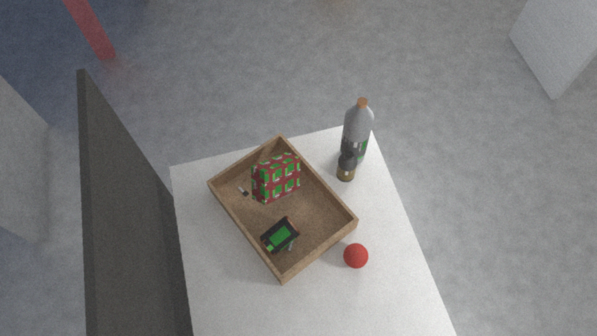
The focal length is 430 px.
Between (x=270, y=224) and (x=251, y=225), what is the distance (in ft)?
0.204

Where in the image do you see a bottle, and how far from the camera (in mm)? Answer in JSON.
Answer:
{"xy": [357, 129], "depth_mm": 1273}

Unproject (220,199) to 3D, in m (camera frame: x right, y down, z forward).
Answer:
(-0.243, 0.099, 1.342)

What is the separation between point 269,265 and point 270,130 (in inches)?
44.99

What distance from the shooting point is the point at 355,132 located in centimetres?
128.8

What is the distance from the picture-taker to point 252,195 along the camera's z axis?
51.48 inches

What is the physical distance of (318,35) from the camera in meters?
2.586

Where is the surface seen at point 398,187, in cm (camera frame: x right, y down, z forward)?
(49.5, 9.7, 211.2)

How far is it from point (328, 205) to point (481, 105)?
136.9cm

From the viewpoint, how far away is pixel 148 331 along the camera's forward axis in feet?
3.329

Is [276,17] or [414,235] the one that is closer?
[414,235]

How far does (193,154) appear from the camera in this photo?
221.6 centimetres

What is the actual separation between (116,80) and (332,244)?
1.768 m

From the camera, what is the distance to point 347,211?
131.9 cm

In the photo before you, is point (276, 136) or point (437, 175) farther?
point (437, 175)

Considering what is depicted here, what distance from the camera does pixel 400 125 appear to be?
228.1cm

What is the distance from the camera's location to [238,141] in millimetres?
2250

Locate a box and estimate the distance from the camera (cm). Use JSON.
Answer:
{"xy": [275, 178], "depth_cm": 128.1}

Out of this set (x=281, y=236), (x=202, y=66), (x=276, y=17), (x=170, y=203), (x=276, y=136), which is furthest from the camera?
(x=276, y=17)

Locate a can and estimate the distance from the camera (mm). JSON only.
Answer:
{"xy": [280, 235], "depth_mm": 1272}
